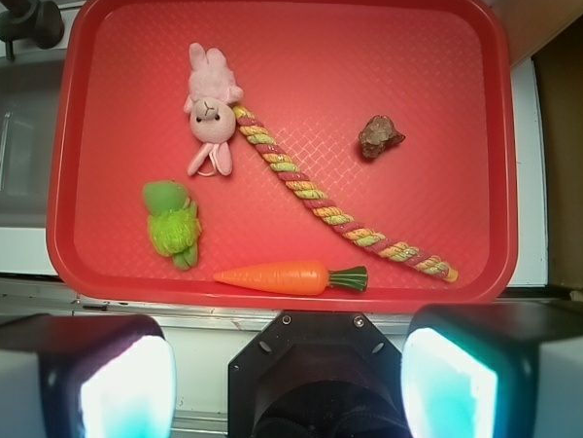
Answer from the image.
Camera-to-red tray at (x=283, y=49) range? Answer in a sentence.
The range from the camera to the red tray at (x=283, y=49) is 30.0 centimetres.

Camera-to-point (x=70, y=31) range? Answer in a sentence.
The range from the camera to point (x=70, y=31) is 29.9 centimetres.

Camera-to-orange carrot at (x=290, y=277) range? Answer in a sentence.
The range from the camera to the orange carrot at (x=290, y=277) is 26.3 centimetres.

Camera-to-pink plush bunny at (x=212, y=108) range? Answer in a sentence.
The range from the camera to the pink plush bunny at (x=212, y=108) is 26.8 centimetres.

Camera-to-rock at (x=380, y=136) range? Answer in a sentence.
The range from the camera to the rock at (x=380, y=136) is 27.2 centimetres.

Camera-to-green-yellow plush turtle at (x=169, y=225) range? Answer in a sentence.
The range from the camera to the green-yellow plush turtle at (x=169, y=225) is 26.2 centimetres.

